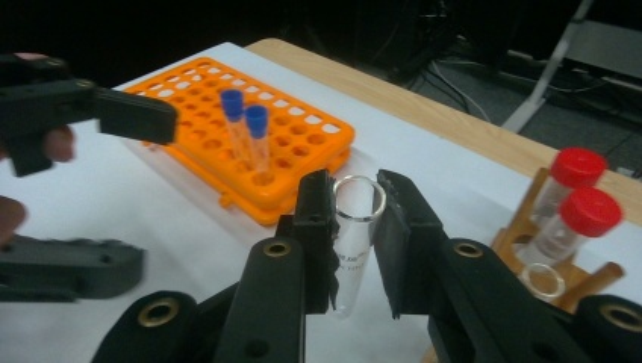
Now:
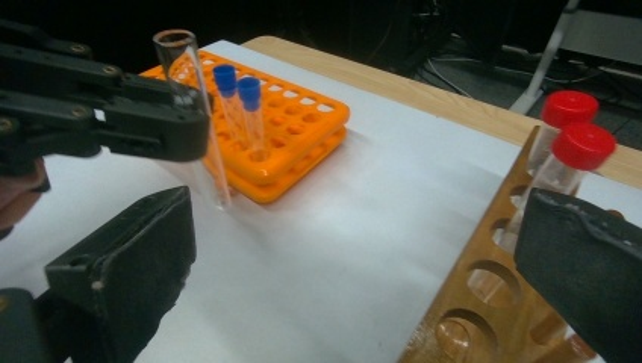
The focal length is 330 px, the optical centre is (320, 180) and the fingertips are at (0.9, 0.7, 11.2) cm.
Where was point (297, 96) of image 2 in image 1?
[303, 113]
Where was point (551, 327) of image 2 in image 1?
out of view
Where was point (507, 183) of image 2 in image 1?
[511, 231]
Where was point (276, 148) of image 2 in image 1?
[281, 169]
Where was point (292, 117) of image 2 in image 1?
[298, 136]
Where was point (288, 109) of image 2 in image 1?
[294, 128]
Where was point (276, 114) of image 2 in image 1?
[282, 132]
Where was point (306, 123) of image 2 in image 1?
[312, 144]
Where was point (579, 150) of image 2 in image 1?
[586, 218]
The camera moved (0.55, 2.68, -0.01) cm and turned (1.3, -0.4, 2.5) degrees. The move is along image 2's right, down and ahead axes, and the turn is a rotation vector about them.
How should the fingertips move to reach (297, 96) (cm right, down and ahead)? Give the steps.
In image 1: (303, 113)
Lens distortion: small
With the camera's turn undone = (303, 113) rotated by (-1.3, 0.4, -2.5) degrees = (303, 122)
Shift in y = 122 - 96 = 26 px
Pixels from centre = 122 - 180 = -58 px
Depth = (focal length * move down - pixels from centre * move ahead) / shift = (330 * 2.68 - (-58) * (-0.01)) / 26 = (884.4 - 0.58) / 26 = 883.82 / 26 = 34.0 cm
Right of the camera = (x - centre x) * depth / focal length = (297 - 320) * 34.0 / 330 = -2.4 cm
Down from the camera = (y - centre y) * depth / focal length = (96 - 180) * 34.0 / 330 = -8.7 cm
Offset = (right, down, depth) - fingertips = (-2.4, -8.7, 34.0) - (0.9, 0.7, 11.2) = (-3.3, -9.4, 22.8) cm
If I closed now, would that point be between the fingertips? no
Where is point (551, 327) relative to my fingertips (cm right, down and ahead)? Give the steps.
In image 1: out of view, so can't triangulate
Depth by eye: about 13.4 cm
Right of the camera = (x - centre x) * depth / focal length = (551 - 320) * 13.4 / 330 = 9.4 cm
Down from the camera = (y - centre y) * depth / focal length = (327 - 180) * 13.4 / 330 = 6.0 cm
Offset = (right, down, depth) - fingertips = (9.4, 6.0, 13.4) - (0.9, 0.7, 11.2) = (8.5, 5.3, 2.2) cm
If I closed now, would that point be between the fingertips? no
